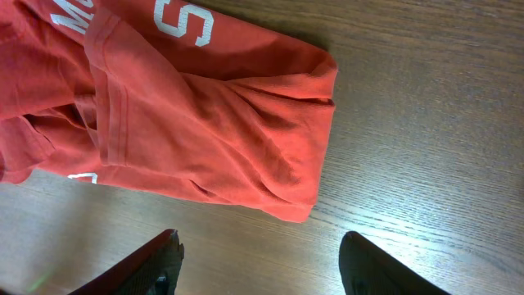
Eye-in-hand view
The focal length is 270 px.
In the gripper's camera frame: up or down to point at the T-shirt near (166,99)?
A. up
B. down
A
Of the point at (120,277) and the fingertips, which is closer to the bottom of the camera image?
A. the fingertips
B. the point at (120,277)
B
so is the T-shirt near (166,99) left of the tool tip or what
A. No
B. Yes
B
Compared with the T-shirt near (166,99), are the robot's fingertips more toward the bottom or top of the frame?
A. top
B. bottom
B
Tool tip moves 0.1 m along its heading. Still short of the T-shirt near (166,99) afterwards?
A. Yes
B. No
A
